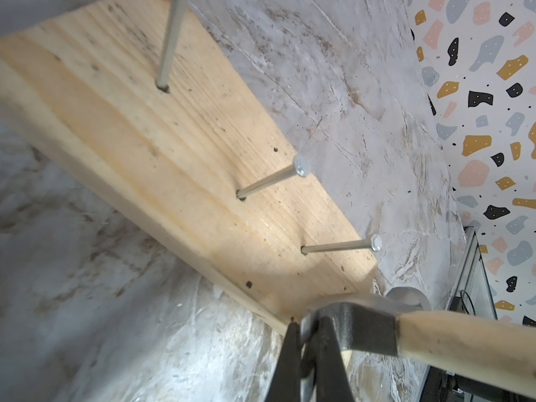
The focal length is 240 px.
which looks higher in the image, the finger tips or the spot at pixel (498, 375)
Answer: The finger tips.
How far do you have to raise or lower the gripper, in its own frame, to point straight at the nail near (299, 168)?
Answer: Up by 63 mm.
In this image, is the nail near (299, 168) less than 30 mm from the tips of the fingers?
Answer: No.
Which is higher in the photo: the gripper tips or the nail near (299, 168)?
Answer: The nail near (299, 168).
